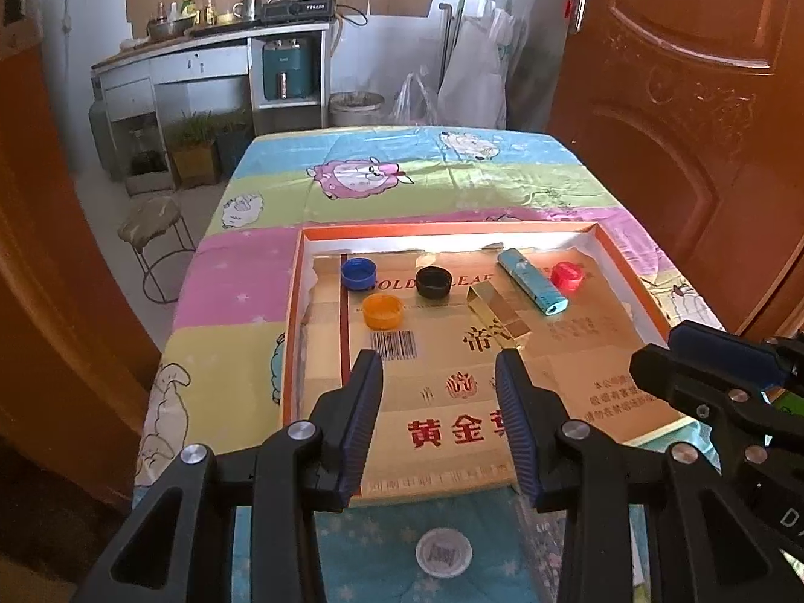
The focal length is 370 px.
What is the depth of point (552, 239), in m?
0.375
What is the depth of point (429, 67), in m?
1.851
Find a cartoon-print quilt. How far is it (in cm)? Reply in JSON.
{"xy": [215, 393], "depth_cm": 21.6}
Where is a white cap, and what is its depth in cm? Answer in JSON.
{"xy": [443, 551], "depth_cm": 15.8}
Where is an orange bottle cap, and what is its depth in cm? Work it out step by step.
Pixel: (383, 311)
Endpoints: (362, 311), (403, 311)
Size in the image = 403 - 362 = 41 px
Real size ≈ 3.0 cm
Distance from the camera = focal length * real size / size in the image = 370 * 3.0 / 41 = 27.1 cm
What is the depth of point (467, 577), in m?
0.154
